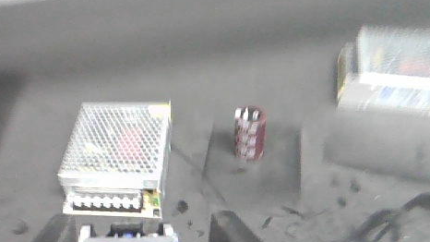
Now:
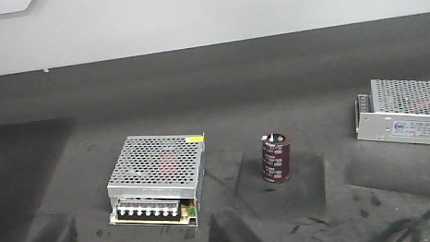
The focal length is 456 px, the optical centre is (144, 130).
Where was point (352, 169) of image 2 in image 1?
[332, 145]
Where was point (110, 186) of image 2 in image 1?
[64, 174]
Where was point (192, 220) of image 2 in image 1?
[155, 211]
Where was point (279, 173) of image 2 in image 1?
[252, 151]
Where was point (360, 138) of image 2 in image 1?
[342, 105]
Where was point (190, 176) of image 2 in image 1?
[153, 162]
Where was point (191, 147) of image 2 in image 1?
[155, 121]
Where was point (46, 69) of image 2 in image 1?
out of view
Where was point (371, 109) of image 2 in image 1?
[357, 69]
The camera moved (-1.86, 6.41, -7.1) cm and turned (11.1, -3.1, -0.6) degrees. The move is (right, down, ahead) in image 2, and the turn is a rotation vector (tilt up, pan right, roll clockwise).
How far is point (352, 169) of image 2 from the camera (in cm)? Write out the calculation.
In image 1: (332, 145)
Lens distortion: small
Corrected for the turn = (332, 145) rotated by (-11.1, 3.1, 0.6) degrees = (366, 239)
Parallax in y = 239 - 169 = 70 px
Pixels from centre = 239 - 130 = 109 px
Depth = (focal length · move down - pixels from centre · move ahead) / parallax = (456 · 6.41 - 109 · (-7.1)) / 70 = (2922.96 - (-773.9)) / 70 = 3696.86 / 70 = 52.8 cm
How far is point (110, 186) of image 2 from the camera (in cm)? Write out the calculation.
In image 1: (64, 174)
Lens distortion: small
Corrected for the turn = (64, 174) rotated by (-11.1, 3.1, 0.6) degrees = (86, 265)
Parallax in y = 265 - 186 = 79 px
Pixels from centre = 265 - 130 = 135 px
Depth = (focal length · move down - pixels from centre · move ahead) / parallax = (456 · 6.41 - 135 · (-7.1)) / 79 = (2922.96 - (-958.5)) / 79 = 3881.46 / 79 = 49.1 cm
